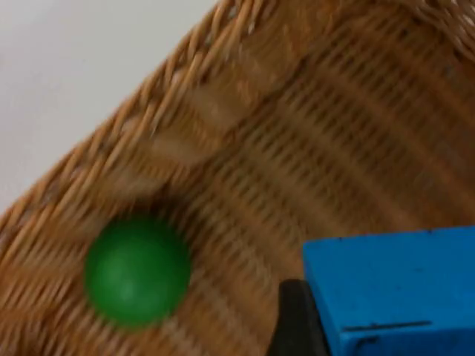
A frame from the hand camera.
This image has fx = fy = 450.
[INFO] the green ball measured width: 4.1 cm
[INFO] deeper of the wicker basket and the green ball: the wicker basket
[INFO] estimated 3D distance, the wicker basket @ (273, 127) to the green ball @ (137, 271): 8.5 cm
